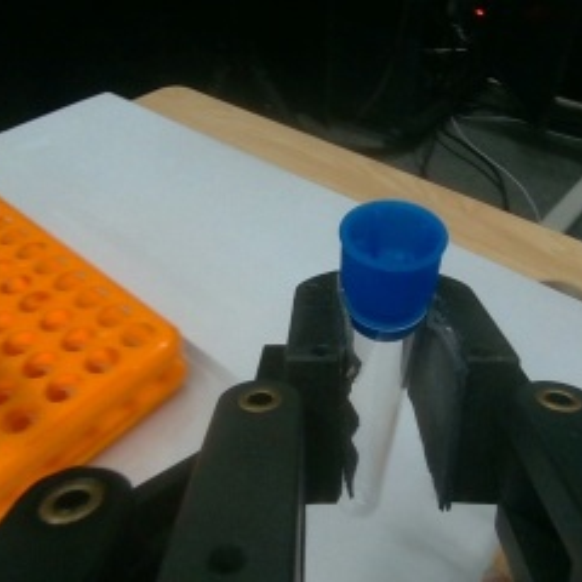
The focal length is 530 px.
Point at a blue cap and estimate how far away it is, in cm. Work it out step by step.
Pixel: (394, 236)
Endpoints: (394, 200), (394, 338)
Size in the image = 338 - 200 = 138 px
Real size ~ 2.1 cm
Distance from the camera = focal length * real size / size in the image = 530 * 2.1 / 138 = 8.1 cm
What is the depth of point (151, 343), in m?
0.278
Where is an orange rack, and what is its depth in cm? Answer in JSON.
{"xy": [56, 357], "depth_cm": 27.2}
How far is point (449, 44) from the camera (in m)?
1.745
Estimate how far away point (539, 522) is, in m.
0.066
